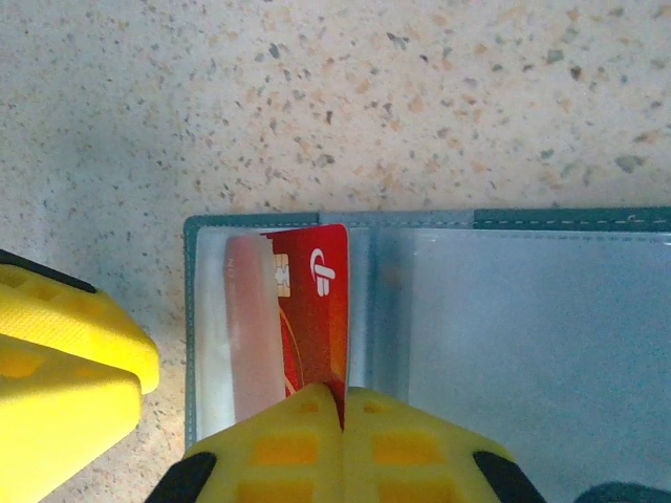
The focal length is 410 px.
Depth reading at the red credit card at <316, 304>? 0.095 m
i need the depth for pixel <640, 437> 0.079 m
the depth at pixel <374, 378>? 0.109 m
Nearer to camera: pixel <38, 432>, or pixel <224, 27>? Pixel <38, 432>
